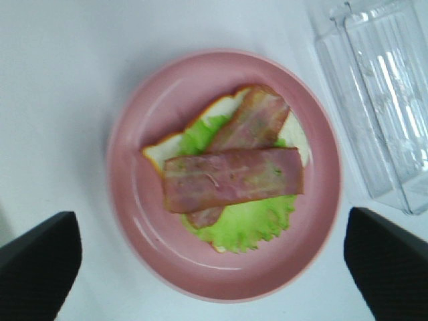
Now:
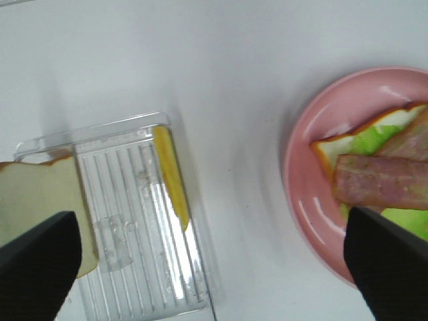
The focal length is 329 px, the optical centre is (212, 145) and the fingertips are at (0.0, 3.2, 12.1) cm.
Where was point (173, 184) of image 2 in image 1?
out of view
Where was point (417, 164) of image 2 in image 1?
[249, 152]
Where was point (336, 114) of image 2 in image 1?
[163, 110]
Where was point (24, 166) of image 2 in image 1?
out of view
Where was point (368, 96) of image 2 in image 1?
[194, 85]
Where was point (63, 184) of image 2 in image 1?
out of view
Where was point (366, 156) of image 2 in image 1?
[196, 155]
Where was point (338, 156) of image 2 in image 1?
[165, 162]
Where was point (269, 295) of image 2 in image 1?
out of view
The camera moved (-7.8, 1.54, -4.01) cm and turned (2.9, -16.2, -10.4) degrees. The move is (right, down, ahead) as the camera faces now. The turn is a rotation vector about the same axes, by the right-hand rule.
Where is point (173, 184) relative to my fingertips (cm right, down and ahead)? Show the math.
In image 1: out of view, so can't triangulate
Depth ≈ 27.4 cm
Right of the camera = (x − centre x) × depth / focal length = (173 − 212) × 27.4 / 329 = -3.2 cm
Down from the camera = (y − centre y) × depth / focal length = (184 − 145) × 27.4 / 329 = 3.2 cm
Offset = (right, down, depth) − fingertips = (-3.2, 3.2, 27.4) − (0.0, 3.2, 12.1) = (-3.2, 0.0, 15.3) cm
Is that point where the fingertips would close? no
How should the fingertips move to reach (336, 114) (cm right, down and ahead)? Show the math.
In image 1: (163, 110)
Lens distortion: small
Without the rotation = (163, 110) rotated by (-2.9, 16.2, 10.4) degrees = (262, 127)
Shift in x = 262 − 336 = -74 px
Pixels from centre = 262 − 212 = 50 px
Depth = (focal length × move right − pixels from centre × move ahead) / shift = (329 × (-7.8) − 50 × (-4.01)) / (-74) = (-2566.2 − (-200.5)) / (-74) = -2365.7 / (-74) = 32.0 cm
Right of the camera = (x − centre x) × depth / focal length = (336 − 212) × 32.0 / 329 = 12.1 cm
Down from the camera = (y − centre y) × depth / focal length = (114 − 145) × 32.0 / 329 = -3.0 cm
Offset = (right, down, depth) − fingertips = (12.1, -3.0, 32.0) − (0.0, 3.2, 12.1) = (12.1, -6.2, 19.9) cm
Is that point where the fingertips would close? no
